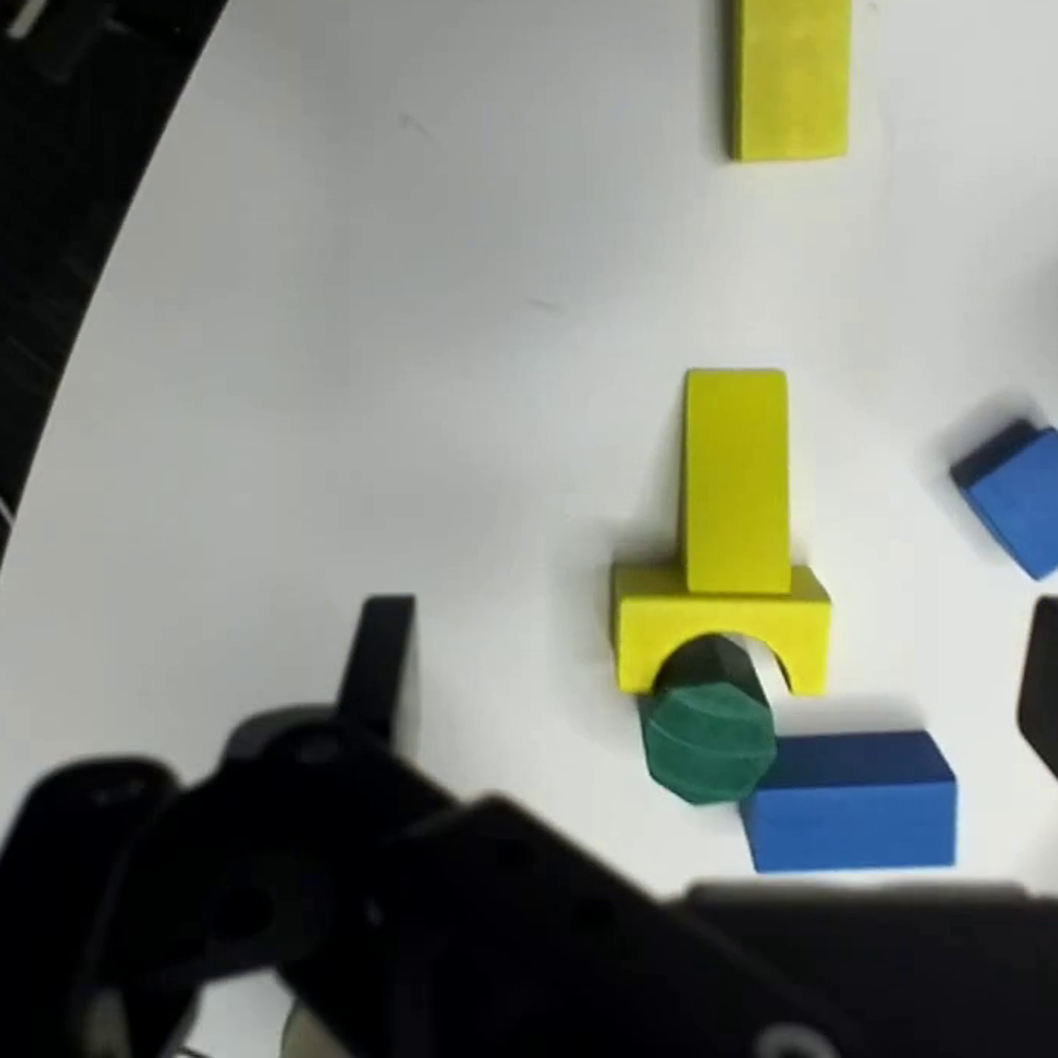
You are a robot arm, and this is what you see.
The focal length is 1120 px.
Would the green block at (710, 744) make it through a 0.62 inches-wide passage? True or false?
False
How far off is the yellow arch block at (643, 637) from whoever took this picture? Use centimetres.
33.1 centimetres
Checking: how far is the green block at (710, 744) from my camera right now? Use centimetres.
32.0 centimetres
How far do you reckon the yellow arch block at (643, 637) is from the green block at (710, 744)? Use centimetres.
3.6 centimetres
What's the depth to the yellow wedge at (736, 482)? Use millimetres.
335 millimetres
